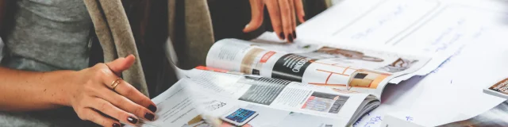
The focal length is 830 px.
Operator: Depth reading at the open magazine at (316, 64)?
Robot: 44.6 inches, roughly.
